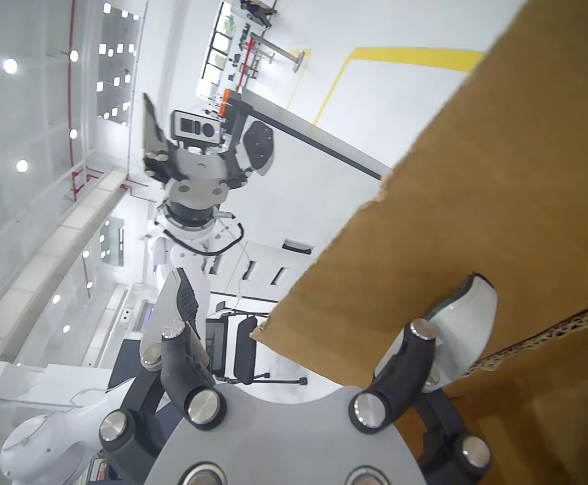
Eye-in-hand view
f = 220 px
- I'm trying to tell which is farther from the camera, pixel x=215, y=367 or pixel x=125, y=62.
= pixel x=125, y=62
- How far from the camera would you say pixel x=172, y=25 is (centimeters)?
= 361
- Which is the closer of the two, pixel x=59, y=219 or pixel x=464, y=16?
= pixel x=464, y=16
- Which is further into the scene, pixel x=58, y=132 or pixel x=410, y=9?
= pixel x=58, y=132
